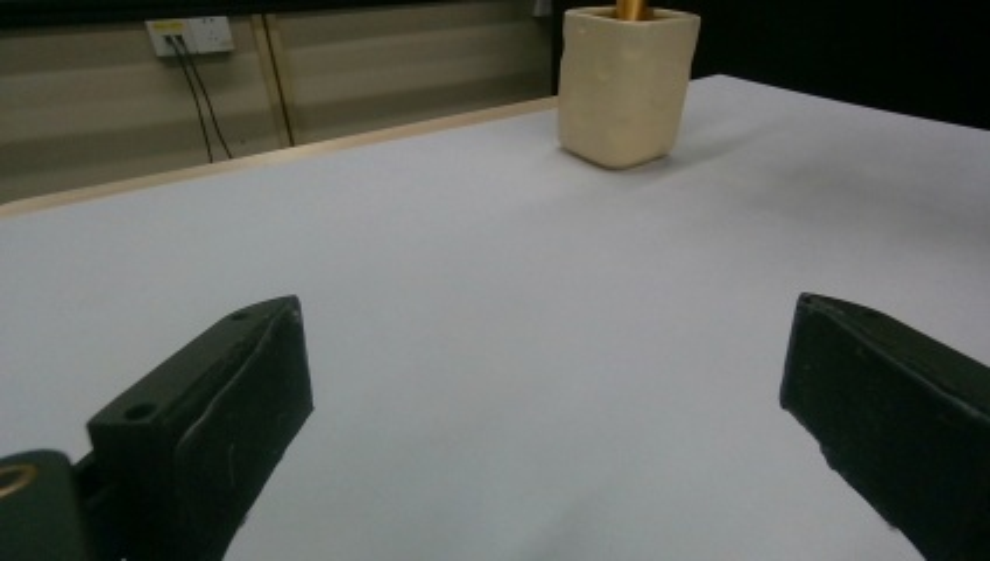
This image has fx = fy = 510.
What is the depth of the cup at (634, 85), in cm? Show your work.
Real span ~ 9.8 cm
Edge pixels: (558, 79), (684, 89)
Apparent span = sqrt((684 - 558)**2 + (89 - 79)**2) = 126 px
Distance = focal length * real span / apparent span = 510 * 9.8 / 126 = 39.7 cm
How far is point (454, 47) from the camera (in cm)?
164.5
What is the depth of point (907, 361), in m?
0.070
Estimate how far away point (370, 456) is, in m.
0.186
